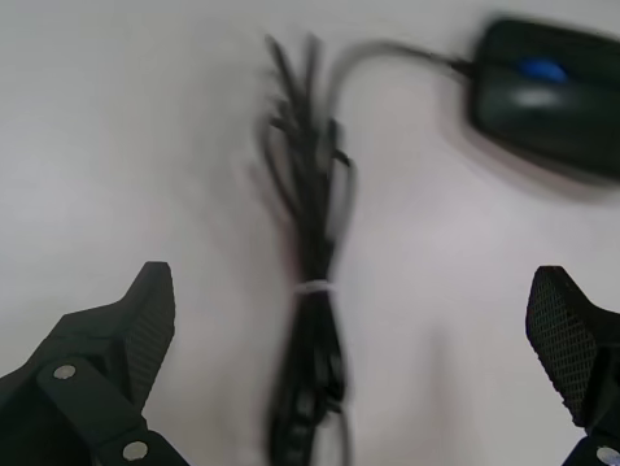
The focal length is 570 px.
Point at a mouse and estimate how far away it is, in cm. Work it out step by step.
Position in the image: (581, 98)
Edges: (552, 171), (587, 32)
Apparent span = sqrt((587 - 552)^2 + (171 - 32)^2) = 143 px
Physical span: about 6.2 cm
Distance from the camera = focal length * physical span / apparent span = 570 * 6.2 / 143 = 24.7 cm
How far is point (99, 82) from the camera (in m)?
0.202
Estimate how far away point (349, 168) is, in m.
0.224
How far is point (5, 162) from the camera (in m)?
0.190
